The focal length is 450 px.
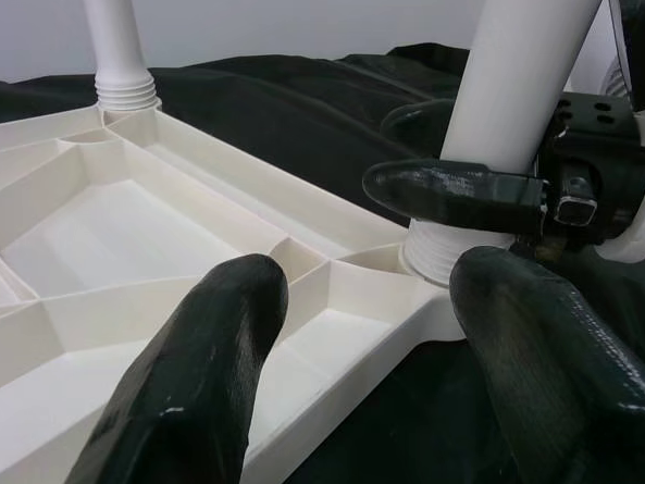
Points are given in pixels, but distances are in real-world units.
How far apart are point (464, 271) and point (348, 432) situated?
0.123 metres

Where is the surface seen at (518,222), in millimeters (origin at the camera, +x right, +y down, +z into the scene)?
(73, -7, 165)

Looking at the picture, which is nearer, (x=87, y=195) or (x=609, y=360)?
(x=609, y=360)

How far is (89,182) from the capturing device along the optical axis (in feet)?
1.029

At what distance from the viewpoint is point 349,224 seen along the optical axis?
0.864 feet

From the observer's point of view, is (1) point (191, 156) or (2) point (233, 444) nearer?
(2) point (233, 444)

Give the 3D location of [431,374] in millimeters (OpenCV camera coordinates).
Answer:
(53, 64, 214)

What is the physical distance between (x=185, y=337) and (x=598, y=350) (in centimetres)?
5.8

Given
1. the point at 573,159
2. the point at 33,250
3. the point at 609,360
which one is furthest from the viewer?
the point at 33,250

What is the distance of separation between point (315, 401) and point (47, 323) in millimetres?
118

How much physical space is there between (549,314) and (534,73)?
0.394ft

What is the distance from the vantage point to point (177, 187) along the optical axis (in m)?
0.292

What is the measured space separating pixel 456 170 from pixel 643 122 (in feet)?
0.216

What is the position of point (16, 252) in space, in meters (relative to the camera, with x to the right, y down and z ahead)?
(-0.170, 0.006, 0.248)

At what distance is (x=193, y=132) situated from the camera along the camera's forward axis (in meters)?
0.336

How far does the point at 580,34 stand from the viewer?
15.1 cm

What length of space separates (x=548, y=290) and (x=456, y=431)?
14.3 centimetres

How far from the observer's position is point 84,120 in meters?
0.348

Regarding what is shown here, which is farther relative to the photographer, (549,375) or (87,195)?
(87,195)

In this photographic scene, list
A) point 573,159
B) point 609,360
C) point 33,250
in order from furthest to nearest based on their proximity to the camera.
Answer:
point 33,250 → point 573,159 → point 609,360

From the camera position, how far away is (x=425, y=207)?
0.562 feet

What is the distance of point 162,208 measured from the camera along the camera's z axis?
298 millimetres

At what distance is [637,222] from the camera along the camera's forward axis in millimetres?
161
